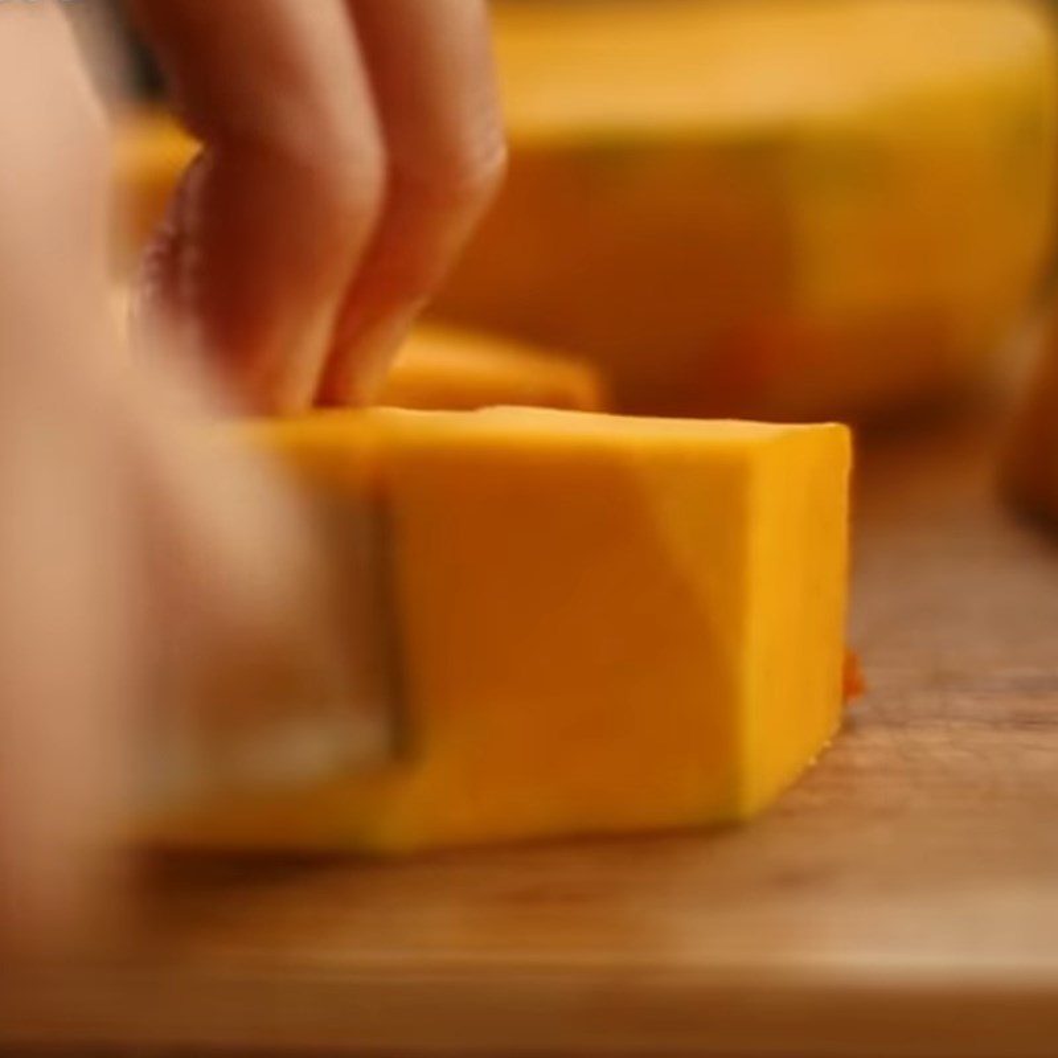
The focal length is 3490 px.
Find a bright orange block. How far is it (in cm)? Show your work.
Pixel: (579, 626)
Edge pixels: (156, 832), (844, 536)
Size in pixels = √((844 − 156)² + (832 − 536)²) = 749 px
Real size ≈ 8.5 cm
Depth = focal length × real size / size in pixels = 3490 × 8.5 / 749 = 39.6 cm
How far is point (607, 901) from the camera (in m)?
0.38
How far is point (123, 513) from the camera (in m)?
0.38
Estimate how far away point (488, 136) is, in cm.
41.4
